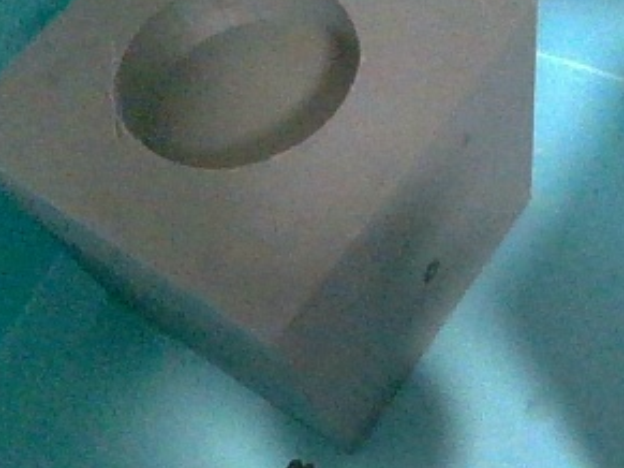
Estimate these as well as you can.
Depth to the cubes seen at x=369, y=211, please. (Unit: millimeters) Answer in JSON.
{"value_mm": 167}
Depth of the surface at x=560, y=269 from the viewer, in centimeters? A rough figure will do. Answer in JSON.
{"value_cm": 24}
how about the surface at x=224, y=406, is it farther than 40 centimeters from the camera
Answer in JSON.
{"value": false}
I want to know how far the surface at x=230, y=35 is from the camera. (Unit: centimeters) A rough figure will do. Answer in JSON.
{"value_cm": 21}
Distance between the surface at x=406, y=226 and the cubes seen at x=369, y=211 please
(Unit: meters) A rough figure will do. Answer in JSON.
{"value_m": 0.02}
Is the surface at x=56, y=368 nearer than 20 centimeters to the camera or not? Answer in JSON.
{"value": false}
